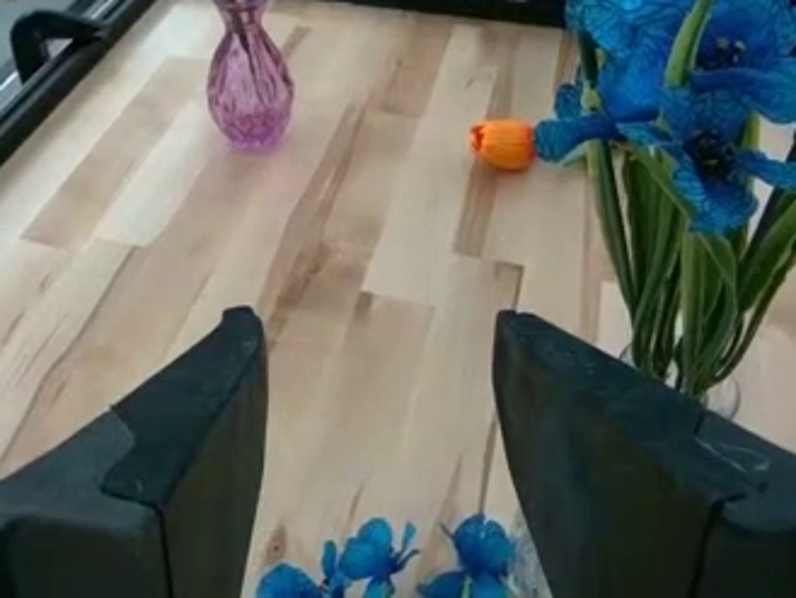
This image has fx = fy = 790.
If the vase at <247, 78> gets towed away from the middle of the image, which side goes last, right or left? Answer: right
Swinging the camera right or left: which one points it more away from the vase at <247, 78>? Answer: right
